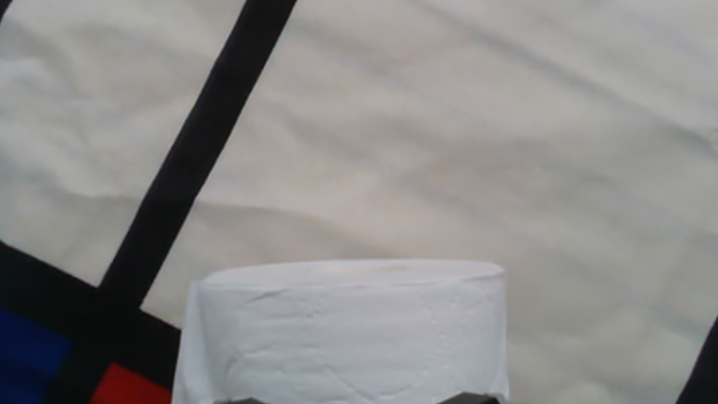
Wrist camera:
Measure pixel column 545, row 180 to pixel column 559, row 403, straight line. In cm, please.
approx 10.5cm
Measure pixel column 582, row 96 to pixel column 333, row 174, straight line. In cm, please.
approx 12.6cm
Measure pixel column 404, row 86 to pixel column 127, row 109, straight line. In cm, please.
approx 13.2cm
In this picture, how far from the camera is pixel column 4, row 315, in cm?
34.5cm from the camera.
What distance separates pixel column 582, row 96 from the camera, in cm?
Somewhere near 35.1cm.
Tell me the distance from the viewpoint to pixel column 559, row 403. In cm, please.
About 34.6cm.
